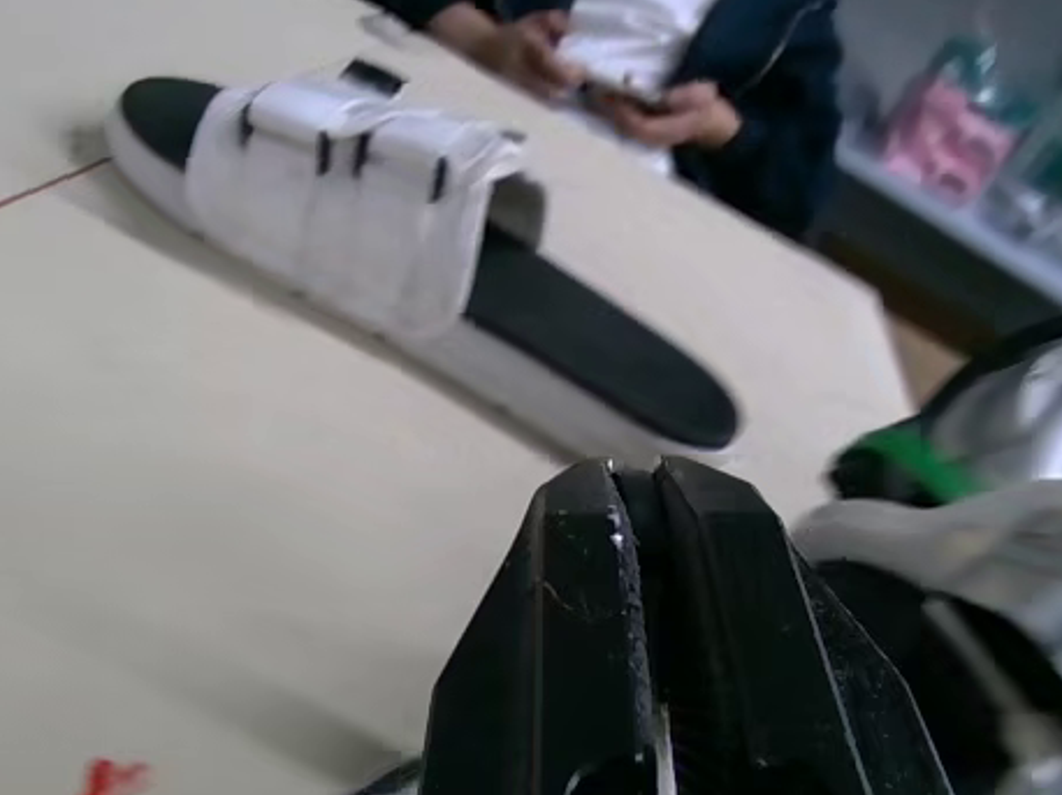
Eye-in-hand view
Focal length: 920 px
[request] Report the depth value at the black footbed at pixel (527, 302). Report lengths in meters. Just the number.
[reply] 0.353
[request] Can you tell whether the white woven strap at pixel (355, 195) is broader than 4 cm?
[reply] yes
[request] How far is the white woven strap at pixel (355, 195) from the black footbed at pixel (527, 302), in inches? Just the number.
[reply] 3.1
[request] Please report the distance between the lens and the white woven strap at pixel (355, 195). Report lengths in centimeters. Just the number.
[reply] 31.0
